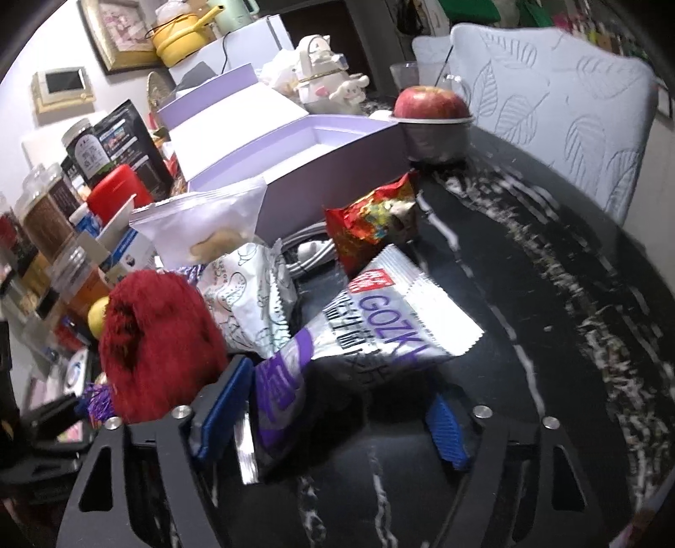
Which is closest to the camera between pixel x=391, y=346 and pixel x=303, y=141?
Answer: pixel x=391, y=346
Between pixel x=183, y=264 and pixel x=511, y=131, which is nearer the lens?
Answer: pixel x=183, y=264
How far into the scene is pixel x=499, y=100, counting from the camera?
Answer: 31.7 centimeters
